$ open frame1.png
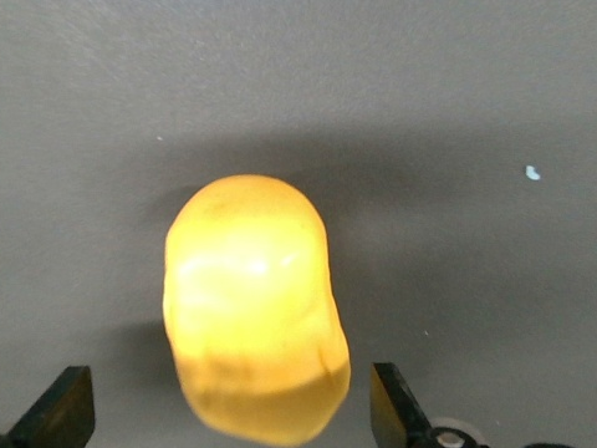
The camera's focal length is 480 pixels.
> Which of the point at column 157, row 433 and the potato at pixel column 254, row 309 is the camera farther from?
the point at column 157, row 433
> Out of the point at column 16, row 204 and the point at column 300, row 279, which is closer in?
the point at column 300, row 279
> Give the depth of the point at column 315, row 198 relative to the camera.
around 176 mm
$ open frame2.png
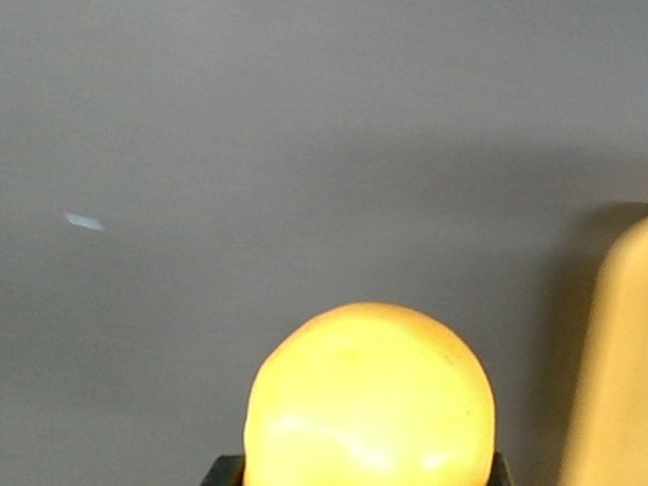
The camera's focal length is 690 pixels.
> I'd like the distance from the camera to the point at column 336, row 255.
around 323 mm
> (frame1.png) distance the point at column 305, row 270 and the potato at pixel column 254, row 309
around 19 mm
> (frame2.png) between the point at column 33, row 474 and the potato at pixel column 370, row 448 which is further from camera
the point at column 33, row 474
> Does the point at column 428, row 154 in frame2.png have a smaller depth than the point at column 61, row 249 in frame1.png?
no
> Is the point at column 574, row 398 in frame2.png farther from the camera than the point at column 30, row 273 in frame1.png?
yes
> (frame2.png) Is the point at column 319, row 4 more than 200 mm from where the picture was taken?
yes
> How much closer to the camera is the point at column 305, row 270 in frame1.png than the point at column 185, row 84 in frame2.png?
164 mm
